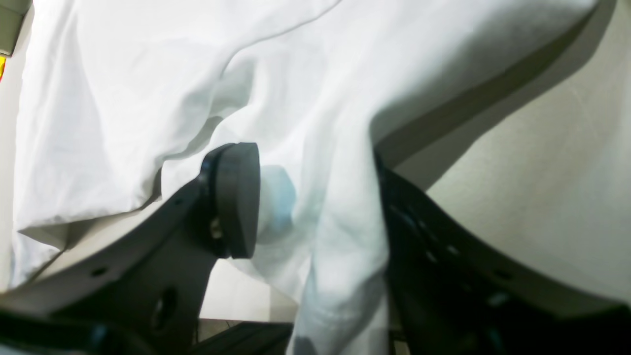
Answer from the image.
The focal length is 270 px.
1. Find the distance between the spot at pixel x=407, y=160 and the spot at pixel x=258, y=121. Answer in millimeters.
Around 84 mm.
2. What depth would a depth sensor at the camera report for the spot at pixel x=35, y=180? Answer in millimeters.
Around 241 mm.
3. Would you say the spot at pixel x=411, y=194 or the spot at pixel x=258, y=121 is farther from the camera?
The spot at pixel x=258, y=121.
